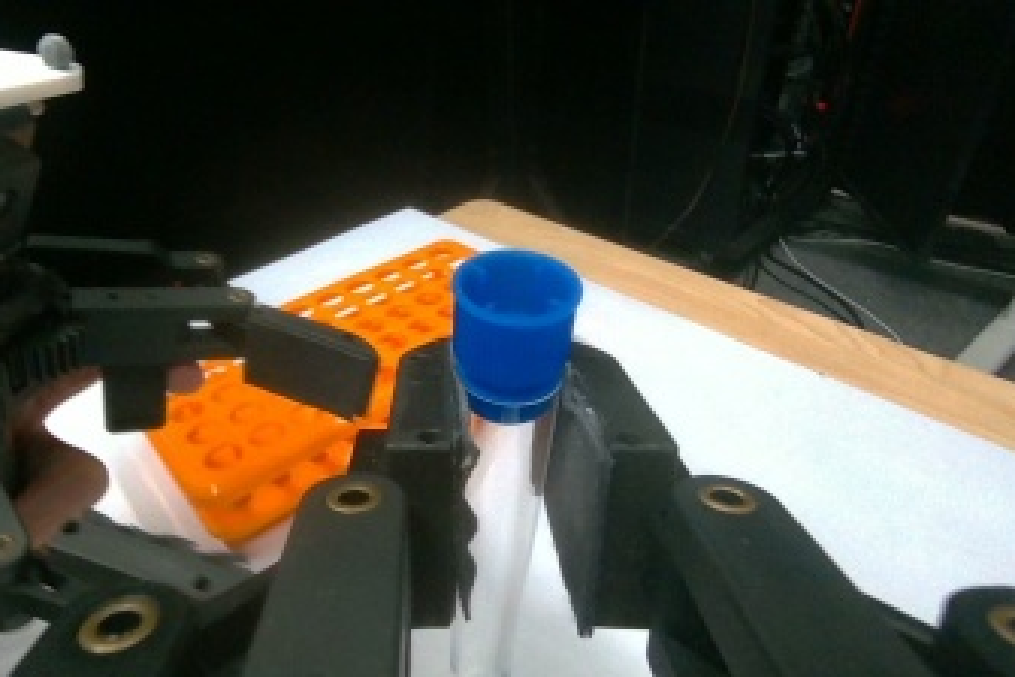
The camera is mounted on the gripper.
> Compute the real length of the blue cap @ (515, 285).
~1.9 cm
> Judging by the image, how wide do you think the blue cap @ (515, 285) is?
~1.2 cm
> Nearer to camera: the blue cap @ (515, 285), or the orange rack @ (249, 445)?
the blue cap
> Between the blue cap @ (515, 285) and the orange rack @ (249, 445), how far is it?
~26.0 cm
